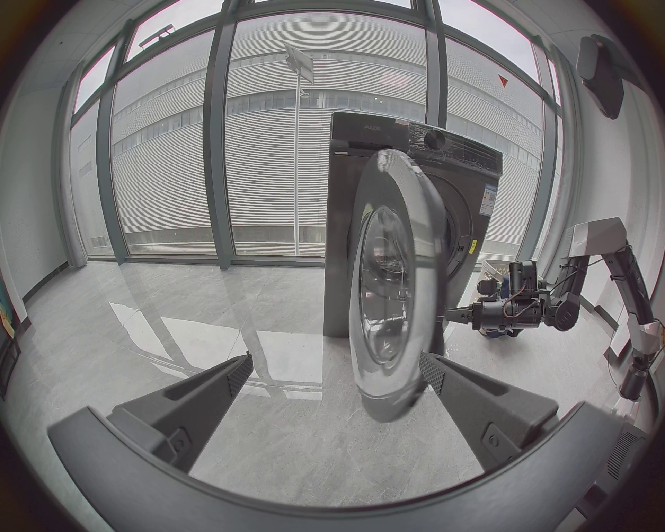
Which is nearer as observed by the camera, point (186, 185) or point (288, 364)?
point (288, 364)

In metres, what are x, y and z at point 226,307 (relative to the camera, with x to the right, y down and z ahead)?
(-0.588, 0.234, 0.906)

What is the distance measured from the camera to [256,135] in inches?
38.86

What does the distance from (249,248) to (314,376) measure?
3.669 feet

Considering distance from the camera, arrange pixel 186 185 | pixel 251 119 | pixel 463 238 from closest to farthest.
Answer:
pixel 463 238
pixel 251 119
pixel 186 185

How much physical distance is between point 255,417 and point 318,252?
44.33 inches

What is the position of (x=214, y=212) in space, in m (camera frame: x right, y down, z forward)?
(-0.808, -0.368, 1.083)

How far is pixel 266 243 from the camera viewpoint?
1358mm

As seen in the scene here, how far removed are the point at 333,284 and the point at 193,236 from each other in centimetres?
137.3

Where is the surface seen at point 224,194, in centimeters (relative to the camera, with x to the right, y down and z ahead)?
(-78.0, -51.3, 114.1)

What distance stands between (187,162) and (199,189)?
0.234 m

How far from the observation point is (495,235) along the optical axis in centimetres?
136.6

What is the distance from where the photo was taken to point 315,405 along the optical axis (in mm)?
504

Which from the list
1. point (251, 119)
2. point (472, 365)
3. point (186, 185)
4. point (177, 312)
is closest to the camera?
point (472, 365)

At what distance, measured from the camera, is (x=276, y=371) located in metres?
0.609

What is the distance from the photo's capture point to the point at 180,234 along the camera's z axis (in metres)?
1.265

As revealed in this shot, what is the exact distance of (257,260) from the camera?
4.436ft

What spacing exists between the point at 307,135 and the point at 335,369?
1306 mm

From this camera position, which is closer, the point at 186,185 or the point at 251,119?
the point at 251,119

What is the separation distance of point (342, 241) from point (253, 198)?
3.169ft

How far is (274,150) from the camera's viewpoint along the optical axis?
1042 millimetres

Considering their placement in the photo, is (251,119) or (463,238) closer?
(463,238)

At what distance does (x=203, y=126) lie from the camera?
81.4cm
